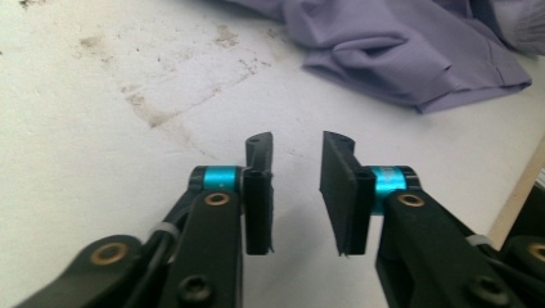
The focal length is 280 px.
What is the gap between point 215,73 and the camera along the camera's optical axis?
157 mm

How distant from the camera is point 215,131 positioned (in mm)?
136

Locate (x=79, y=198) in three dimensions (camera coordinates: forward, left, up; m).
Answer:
(0.110, 0.077, -0.018)

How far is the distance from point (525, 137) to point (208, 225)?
0.670ft

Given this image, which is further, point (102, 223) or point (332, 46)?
point (332, 46)

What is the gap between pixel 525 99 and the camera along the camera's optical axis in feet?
0.633

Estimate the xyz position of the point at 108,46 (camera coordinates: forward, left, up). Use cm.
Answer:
(15.4, 9.2, 6.0)

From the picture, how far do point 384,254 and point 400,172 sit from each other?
0.024 metres

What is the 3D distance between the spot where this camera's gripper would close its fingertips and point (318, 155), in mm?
29

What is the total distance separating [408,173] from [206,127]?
0.304ft

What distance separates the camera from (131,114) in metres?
0.134

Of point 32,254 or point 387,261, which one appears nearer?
point 387,261

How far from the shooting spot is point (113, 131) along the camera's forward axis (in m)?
0.127

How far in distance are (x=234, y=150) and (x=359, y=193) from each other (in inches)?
2.85

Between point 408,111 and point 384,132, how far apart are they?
0.027 meters

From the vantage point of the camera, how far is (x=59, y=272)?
0.096 meters

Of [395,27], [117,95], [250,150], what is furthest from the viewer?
[395,27]

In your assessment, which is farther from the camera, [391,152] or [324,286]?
[391,152]

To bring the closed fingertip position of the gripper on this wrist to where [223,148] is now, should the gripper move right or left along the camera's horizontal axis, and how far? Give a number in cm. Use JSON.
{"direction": "left", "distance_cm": 3.3}

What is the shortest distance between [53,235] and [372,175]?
0.113m

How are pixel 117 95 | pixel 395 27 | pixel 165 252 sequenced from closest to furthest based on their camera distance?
pixel 165 252 < pixel 117 95 < pixel 395 27

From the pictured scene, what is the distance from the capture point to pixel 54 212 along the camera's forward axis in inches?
4.15

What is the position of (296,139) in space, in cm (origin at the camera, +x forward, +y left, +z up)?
(14.2, -1.2, 0.7)

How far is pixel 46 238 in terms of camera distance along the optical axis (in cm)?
10.0

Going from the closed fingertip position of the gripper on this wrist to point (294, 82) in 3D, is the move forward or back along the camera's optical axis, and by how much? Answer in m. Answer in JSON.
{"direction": "forward", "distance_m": 0.050}

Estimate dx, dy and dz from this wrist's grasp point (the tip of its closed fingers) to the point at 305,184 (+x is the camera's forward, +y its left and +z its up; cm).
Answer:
(1.6, -0.5, -0.7)

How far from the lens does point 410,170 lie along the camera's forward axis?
0.083 meters
